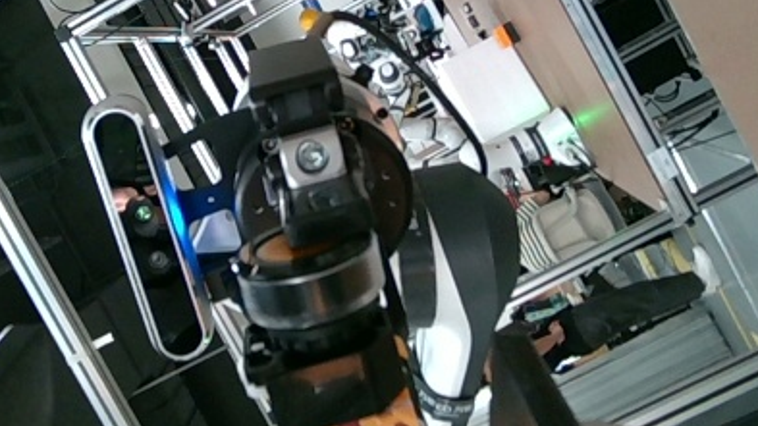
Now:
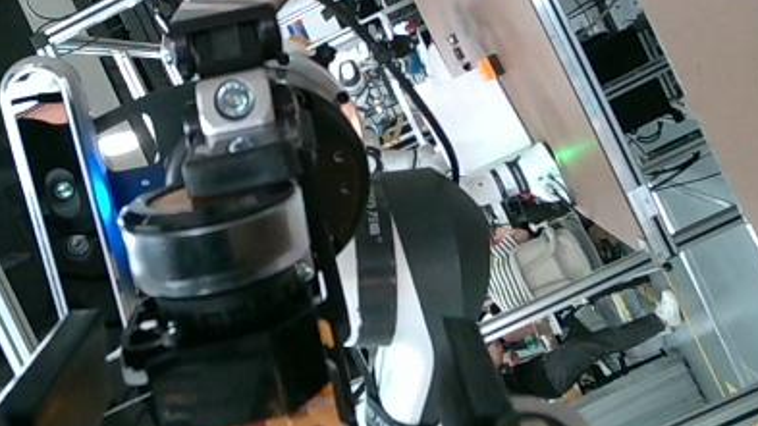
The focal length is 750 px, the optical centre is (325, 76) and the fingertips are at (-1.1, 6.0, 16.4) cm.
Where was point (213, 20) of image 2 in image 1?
[286, 84]
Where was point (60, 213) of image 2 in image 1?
[142, 233]
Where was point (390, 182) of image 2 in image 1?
[425, 178]
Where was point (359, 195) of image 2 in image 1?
[405, 208]
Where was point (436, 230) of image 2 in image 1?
[470, 222]
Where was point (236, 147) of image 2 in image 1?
[315, 196]
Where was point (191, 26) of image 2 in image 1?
[268, 90]
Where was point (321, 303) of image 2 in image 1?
[386, 309]
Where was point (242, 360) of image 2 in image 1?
[340, 376]
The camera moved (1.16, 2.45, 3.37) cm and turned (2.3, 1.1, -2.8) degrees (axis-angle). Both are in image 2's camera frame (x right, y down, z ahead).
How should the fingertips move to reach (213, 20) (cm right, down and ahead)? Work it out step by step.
In image 1: (286, 84)
Lens distortion: small
Without the rotation = (286, 84) rotated by (-2.3, -1.1, 2.8) degrees = (270, 112)
Parallax in y = 112 - 20 = 92 px
Pixels from centre = 112 - 76 = 36 px
Depth = (focal length · move down - pixels from centre · move ahead) / parallax = (750 · 2.45 - 36 · 3.37) / 92 = (1837.5 - 121.32) / 92 = 1716.18 / 92 = 18.7 cm
Right of the camera = (x - centre x) · depth / focal length = (213 - 325) · 18.7 / 750 = -2.8 cm
Down from the camera = (y - centre y) · depth / focal length = (20 - 76) · 18.7 / 750 = -1.4 cm
From the fingertips = (right, down, depth) - fingertips = (-2.8, -1.4, 18.7) - (-1.1, 6.0, 16.4) = (-1.7, -7.4, 2.3) cm
Between the fingers? no
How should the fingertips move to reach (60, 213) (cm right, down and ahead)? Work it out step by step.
In image 1: (142, 233)
Lens distortion: small
Without the rotation = (142, 233) rotated by (-2.3, -1.1, 2.8) degrees = (117, 256)
Parallax in x = 117 - 60 = 57 px
Pixels from centre = 117 - 325 = -208 px
Depth = (focal length · move right - pixels from centre · move ahead) / parallax = (750 · 1.16 - (-208) · 3.37) / 57 = (870 - (-700.96)) / 57 = 1570.96 / 57 = 27.6 cm
Right of the camera = (x - centre x) · depth / focal length = (60 - 325) · 27.6 / 750 = -9.8 cm
Down from the camera = (y - centre y) · depth / focal length = (213 - 76) · 27.6 / 750 = 5.0 cm
From the fingertips = (right, down, depth) - fingertips = (-9.8, 5.0, 27.6) - (-1.1, 6.0, 16.4) = (-8.7, -1.0, 11.2) cm
Between the fingers? no
